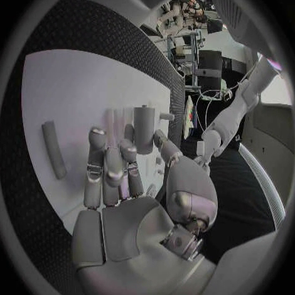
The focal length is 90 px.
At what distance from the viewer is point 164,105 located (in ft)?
0.89

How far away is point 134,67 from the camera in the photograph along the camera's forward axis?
0.461 ft

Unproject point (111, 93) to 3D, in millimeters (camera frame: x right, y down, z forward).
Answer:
(-55, -66, 112)

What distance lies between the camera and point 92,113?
0.10m

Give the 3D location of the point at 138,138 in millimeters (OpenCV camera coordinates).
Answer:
(-13, -10, 129)

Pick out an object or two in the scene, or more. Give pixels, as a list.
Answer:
- flat grey bar [53,149]

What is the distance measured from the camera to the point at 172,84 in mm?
324

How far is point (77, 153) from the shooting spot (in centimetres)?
8.6

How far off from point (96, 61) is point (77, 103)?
0.05 m

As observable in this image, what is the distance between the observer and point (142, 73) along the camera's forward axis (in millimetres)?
157

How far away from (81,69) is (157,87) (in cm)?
19.4

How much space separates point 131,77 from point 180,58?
1.11 m

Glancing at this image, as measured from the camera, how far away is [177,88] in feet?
1.25

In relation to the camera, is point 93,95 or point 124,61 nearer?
point 93,95

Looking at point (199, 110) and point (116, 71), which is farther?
point (199, 110)

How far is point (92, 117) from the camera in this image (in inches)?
3.78

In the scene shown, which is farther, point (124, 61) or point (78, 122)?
point (124, 61)

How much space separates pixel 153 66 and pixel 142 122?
0.17 m
